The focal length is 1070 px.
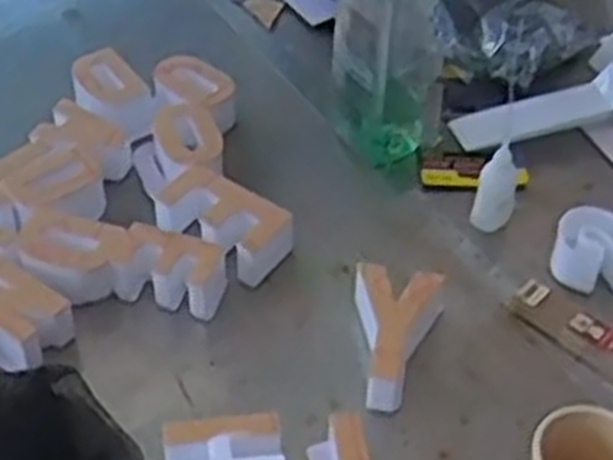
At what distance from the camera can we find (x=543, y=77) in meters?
1.120

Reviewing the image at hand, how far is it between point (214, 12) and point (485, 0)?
1.002 ft

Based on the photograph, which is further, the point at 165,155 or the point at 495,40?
the point at 495,40

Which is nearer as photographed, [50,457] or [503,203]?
[50,457]

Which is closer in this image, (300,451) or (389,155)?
(300,451)

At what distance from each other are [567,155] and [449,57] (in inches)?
6.33

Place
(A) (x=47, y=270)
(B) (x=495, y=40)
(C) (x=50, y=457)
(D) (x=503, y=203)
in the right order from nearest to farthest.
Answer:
(C) (x=50, y=457) < (A) (x=47, y=270) < (D) (x=503, y=203) < (B) (x=495, y=40)

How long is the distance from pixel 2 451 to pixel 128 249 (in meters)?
0.196

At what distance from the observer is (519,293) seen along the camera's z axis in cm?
90.4

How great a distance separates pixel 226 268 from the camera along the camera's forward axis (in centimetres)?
89.4

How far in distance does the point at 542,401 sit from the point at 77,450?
35.3cm

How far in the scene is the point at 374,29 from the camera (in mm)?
947

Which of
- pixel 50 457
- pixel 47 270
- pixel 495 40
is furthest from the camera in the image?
pixel 495 40

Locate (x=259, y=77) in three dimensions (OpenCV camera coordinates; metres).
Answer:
(-0.050, -0.162, 1.133)

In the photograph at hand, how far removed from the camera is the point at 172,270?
0.865 meters

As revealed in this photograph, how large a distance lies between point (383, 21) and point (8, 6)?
503mm

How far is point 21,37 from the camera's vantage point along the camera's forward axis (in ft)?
3.871

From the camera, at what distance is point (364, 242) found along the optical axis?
3.118ft

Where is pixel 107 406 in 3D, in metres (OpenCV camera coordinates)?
(-0.155, 0.137, 0.833)

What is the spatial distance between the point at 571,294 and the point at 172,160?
37.8 centimetres

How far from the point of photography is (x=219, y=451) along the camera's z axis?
2.452ft

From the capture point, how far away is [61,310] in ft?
2.771

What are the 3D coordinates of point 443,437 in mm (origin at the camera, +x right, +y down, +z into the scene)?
(102, 155, 814)
